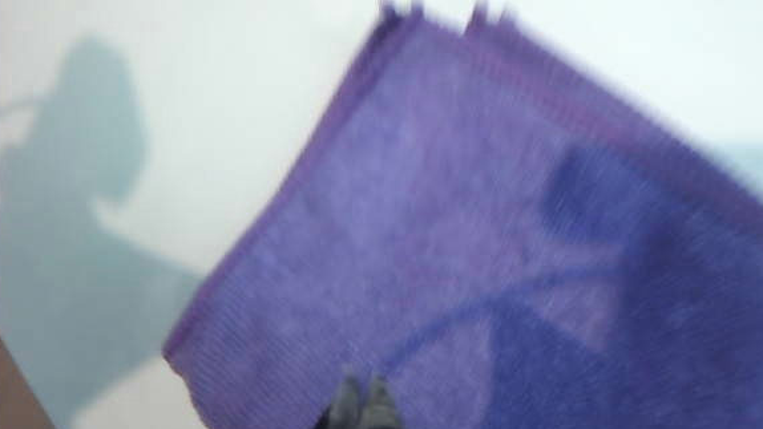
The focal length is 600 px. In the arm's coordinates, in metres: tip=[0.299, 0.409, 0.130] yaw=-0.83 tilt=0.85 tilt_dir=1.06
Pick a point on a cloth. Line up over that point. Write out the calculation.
Cloth: pixel (485, 235)
Where the gripper would land: (494, 344)
Offset right in the image ≈ -0.002 m
Offset up in the image ≈ 0.030 m
Image right, in the arm's axes = (cos(yaw), sin(yaw)) = (cos(-0.83), sin(-0.83)) = (0.675, -0.738)
Image up, in the arm's axes = (-sin(yaw), cos(yaw)) = (0.738, 0.675)
Move = offset right × image right + offset up × image up = -0.002 × (0.675, -0.738) + 0.030 × (0.738, 0.675) = (0.021, 0.022) m
New position = tip + move = (0.299, 0.409) + (0.021, 0.022) = (0.320, 0.431) m
Distance to move = √(0.021² + 0.022²) = 0.030 m
Already lined up (within 0.02 m)? 0.030 ≥ 0.02, so no
